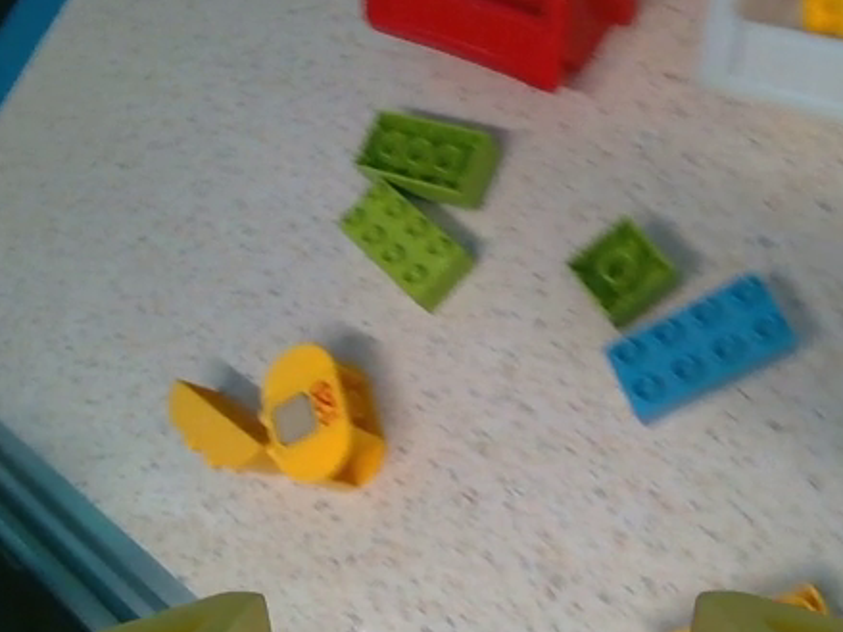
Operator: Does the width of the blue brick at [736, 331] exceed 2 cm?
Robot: yes
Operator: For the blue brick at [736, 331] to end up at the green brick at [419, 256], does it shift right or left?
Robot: left
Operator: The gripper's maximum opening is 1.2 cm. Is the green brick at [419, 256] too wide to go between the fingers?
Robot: yes
